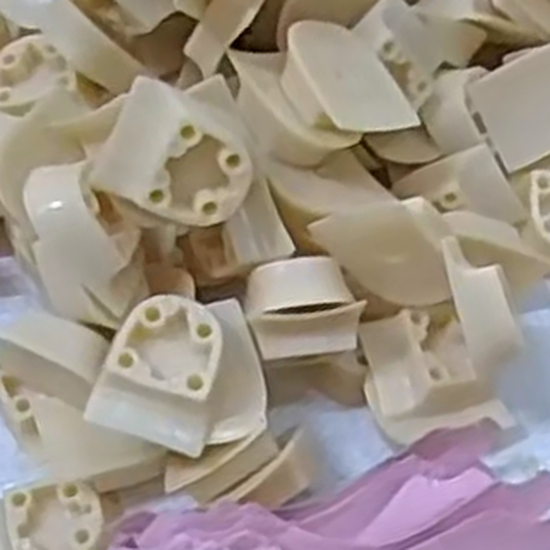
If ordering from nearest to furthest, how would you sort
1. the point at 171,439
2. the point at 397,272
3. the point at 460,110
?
the point at 171,439, the point at 397,272, the point at 460,110

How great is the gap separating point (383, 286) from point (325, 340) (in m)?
0.03

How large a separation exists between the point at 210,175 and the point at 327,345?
66 millimetres

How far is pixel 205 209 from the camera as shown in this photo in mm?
318

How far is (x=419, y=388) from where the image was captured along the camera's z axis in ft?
1.15

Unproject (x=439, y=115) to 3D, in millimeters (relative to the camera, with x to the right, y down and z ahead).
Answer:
(60, -58, 389)

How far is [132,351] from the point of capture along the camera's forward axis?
1.022 ft

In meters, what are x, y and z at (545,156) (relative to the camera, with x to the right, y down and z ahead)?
(0.100, -0.044, 0.395)

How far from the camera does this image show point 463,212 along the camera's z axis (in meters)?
0.37

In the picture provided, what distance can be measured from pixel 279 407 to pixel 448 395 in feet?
0.20

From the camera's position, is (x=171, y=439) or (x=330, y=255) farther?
(x=330, y=255)

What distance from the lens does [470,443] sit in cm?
33.3

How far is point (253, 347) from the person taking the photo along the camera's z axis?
336 mm

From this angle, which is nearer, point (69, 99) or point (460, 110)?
point (69, 99)

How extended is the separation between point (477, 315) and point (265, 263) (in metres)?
0.07

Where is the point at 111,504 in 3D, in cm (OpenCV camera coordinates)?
(-5.4, 7.5, 35.3)

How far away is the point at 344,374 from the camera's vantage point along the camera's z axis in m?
0.37

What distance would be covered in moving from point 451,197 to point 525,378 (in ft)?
0.22

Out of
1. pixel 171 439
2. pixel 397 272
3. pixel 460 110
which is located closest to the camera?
pixel 171 439

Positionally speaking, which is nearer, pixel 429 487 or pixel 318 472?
pixel 429 487

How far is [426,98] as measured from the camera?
38.1 cm

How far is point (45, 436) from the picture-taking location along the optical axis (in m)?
0.35

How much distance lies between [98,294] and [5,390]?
66mm
